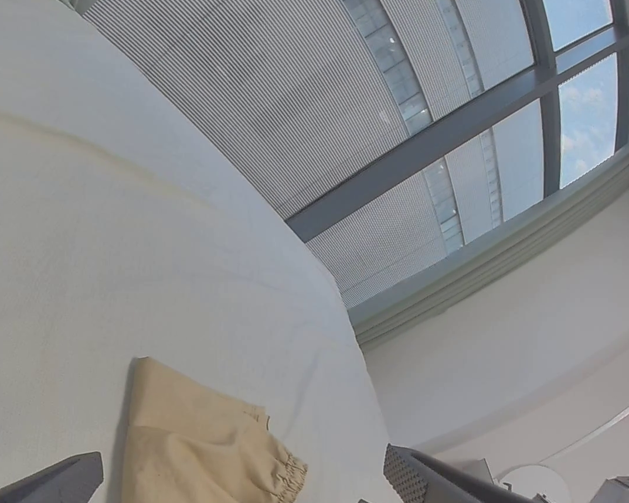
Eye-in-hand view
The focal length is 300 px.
(1) What depth would a depth sensor at the camera report for point 136,286? I need it in centimetres. Digits only.
Solution: 32.1
(2) Looking at this photo, is point 423,334 or point 144,36 farther from where the picture was taken?
Solution: point 423,334
(3) How far from the camera would you say point 284,254 is? I need it in centimetres. Digits only.
Solution: 102.8
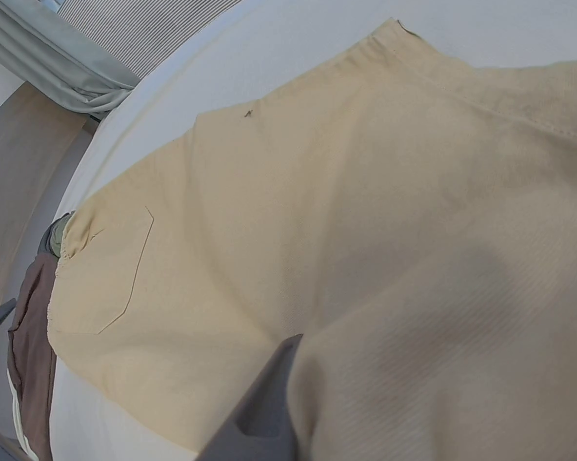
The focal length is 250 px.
(4) What depth would a depth sensor at the camera report for point 507,60? I need it in centimetres. Digits only.
Solution: 10.2
(5) Looking at this photo, is point 416,117 or point 181,70 farther from where the picture was taken?
Solution: point 181,70
(6) How far from the camera would you say point 88,180 is? I need it in centimetres. Digits only.
Solution: 58.5
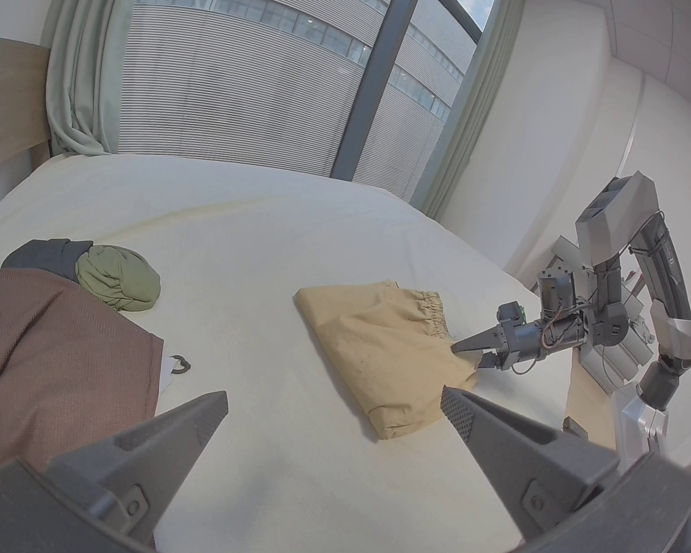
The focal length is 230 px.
(7) What depth would a depth sensor at the camera report for point 439,196? I need it in centimetres. Digits only.
Solution: 184.4
(8) Looking at this photo, is point 211,79 or point 340,238 farther from where the picture was taken?
Solution: point 211,79
(9) How far from the camera would you say point 351,77 is? I need it in centimetres. Digits only.
Solution: 113.7
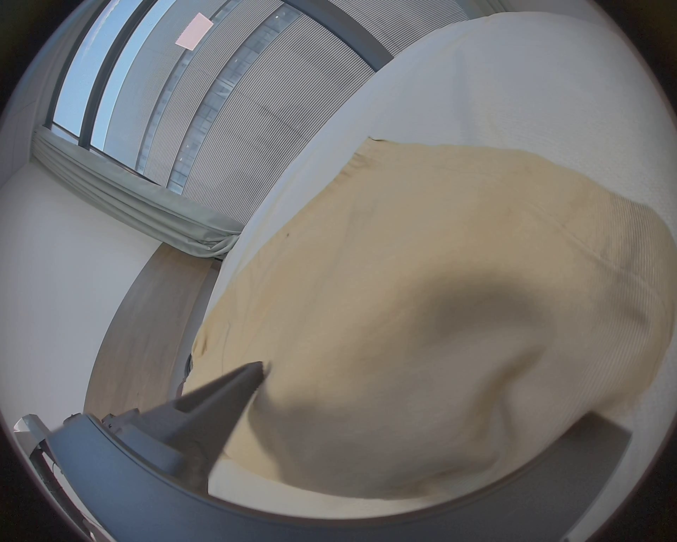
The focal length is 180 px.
(10) What depth would a depth sensor at the camera report for point 217,278? I need it in centimetres. Digits only.
Solution: 99.3
(11) Looking at this photo, is point 212,321 or point 197,210 farther from where the picture was taken?
Solution: point 197,210
(12) How far from the camera would you say point 218,218 is? I need it in centimetres. Digits only.
Solution: 101.9
